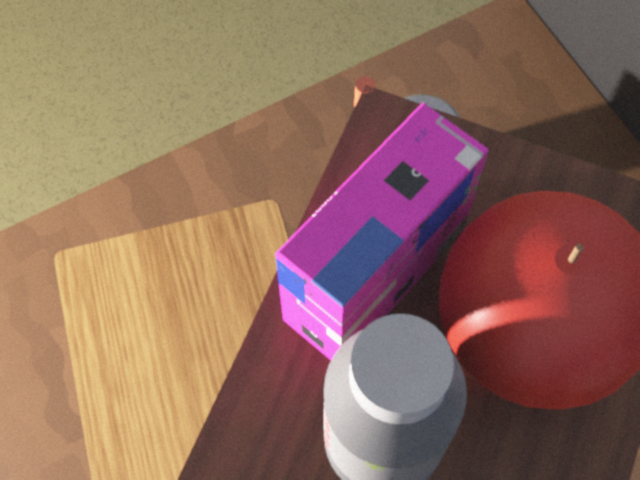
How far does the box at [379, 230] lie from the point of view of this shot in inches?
Depth: 12.8 in.
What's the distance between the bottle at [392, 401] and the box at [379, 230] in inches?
Looks like 2.9 in.
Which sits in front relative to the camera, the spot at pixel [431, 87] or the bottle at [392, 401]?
The bottle at [392, 401] is closer to the camera.
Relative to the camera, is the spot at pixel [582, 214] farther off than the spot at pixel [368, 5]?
Nope.
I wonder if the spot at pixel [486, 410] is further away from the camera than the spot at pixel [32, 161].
Nope.
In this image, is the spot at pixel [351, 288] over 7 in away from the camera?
Yep.
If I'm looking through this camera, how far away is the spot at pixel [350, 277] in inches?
The spot at pixel [350, 277] sits about 12.5 in away.
